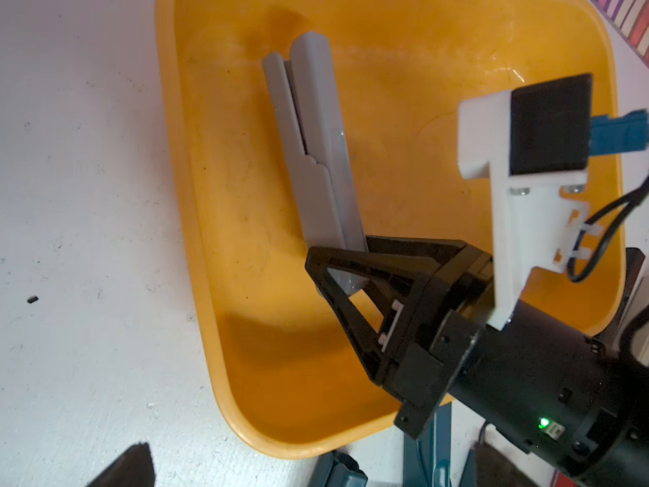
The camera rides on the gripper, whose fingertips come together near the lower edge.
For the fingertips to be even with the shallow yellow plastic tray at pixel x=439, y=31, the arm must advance 252 millimetres.
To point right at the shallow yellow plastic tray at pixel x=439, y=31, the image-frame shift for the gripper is up.
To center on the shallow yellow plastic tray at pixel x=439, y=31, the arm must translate right.
